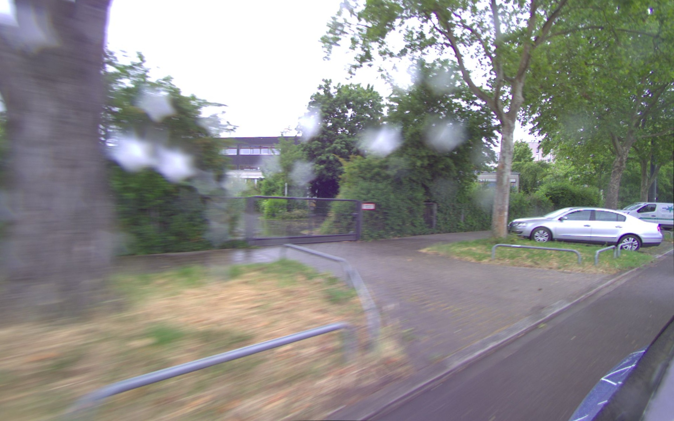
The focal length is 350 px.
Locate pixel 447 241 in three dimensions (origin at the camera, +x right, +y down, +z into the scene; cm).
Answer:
(389, 113, 1180)

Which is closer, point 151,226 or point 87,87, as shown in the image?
point 87,87

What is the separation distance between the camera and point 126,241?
744cm

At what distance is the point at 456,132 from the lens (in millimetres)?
12751

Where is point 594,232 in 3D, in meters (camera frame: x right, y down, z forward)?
(9.20, 0.88, 12.24)

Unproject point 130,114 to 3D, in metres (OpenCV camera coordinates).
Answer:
(-4.57, -2.02, 7.89)

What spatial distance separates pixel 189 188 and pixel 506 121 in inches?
377

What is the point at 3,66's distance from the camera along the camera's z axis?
3004 millimetres

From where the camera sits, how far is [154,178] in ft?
25.3

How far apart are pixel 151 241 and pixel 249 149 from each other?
6051 centimetres

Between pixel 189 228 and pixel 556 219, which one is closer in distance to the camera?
pixel 189 228

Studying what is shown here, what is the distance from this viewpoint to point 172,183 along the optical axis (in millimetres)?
7955

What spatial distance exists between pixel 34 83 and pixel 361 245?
27.5 ft

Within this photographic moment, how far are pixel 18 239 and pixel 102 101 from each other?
1.48 m

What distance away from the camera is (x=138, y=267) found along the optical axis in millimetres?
6242

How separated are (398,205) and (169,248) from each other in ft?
26.9

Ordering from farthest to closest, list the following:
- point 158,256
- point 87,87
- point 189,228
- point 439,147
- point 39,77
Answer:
1. point 439,147
2. point 189,228
3. point 158,256
4. point 87,87
5. point 39,77

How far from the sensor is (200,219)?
8.41 m

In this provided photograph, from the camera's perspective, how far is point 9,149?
125 inches

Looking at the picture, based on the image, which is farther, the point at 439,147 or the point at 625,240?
the point at 439,147

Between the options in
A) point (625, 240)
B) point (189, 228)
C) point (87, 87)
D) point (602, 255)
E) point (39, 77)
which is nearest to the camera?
point (39, 77)

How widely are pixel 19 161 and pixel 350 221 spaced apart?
10264mm

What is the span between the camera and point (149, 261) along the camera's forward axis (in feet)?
24.7
